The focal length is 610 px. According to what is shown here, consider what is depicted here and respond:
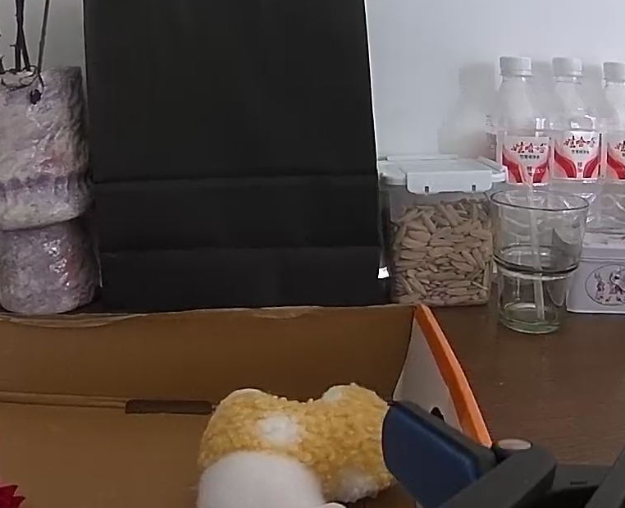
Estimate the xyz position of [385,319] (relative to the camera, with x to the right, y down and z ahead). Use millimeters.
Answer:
(45, 40, 373)

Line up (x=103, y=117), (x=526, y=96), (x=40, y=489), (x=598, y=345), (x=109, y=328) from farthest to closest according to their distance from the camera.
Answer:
(x=526, y=96) > (x=103, y=117) > (x=598, y=345) > (x=109, y=328) > (x=40, y=489)

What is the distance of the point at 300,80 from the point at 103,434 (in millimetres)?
320

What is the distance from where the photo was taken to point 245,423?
27.1 cm

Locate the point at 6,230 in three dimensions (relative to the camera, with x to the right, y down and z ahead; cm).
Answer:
(-29.3, -2.4, 53.8)

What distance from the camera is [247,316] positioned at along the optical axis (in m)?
0.373

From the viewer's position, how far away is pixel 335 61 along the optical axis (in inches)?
19.25

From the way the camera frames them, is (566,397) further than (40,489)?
Yes

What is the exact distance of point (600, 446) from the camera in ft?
1.095

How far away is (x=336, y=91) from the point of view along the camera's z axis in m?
0.495

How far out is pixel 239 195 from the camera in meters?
0.527

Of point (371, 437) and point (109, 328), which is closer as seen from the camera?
point (371, 437)

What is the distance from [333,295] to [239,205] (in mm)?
115

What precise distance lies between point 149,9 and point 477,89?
13.29 inches

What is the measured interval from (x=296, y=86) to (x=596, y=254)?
30.6cm

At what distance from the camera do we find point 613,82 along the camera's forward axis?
22.75 inches

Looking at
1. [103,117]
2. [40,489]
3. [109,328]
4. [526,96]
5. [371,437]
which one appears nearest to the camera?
[371,437]

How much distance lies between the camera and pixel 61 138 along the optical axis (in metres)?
0.524

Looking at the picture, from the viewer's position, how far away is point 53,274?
55.9cm

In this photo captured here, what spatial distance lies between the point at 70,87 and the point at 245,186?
0.194 metres

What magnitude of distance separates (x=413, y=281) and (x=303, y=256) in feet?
0.340

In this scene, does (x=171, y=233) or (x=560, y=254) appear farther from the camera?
(x=171, y=233)

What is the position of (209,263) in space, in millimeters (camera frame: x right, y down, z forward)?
(-92, 8, 541)
